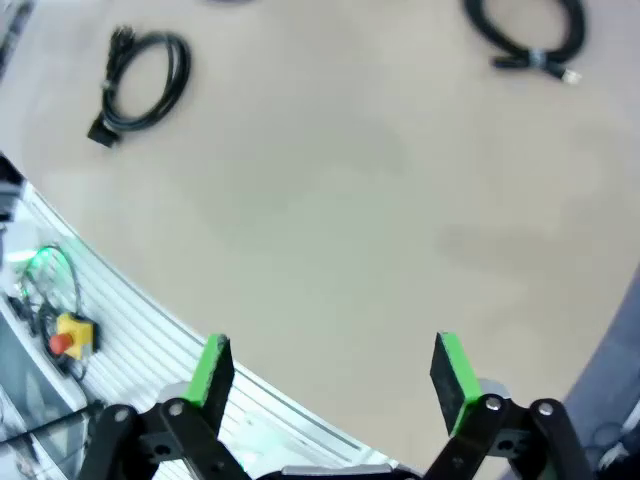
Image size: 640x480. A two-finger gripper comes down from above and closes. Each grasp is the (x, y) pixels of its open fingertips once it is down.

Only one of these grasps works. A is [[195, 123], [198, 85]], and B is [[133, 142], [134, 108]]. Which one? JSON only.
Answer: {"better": "B", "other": "misses"}

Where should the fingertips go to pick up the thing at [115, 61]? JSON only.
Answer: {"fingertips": [[161, 50], [174, 29]]}

